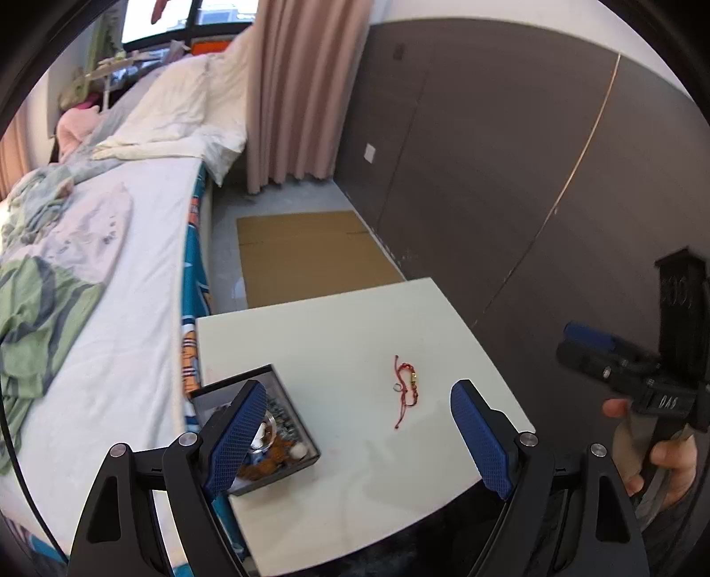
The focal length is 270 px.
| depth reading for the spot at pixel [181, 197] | 573 millimetres. |
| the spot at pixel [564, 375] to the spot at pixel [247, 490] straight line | 783 millimetres. |
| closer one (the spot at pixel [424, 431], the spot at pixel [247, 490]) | The spot at pixel [247, 490]. |
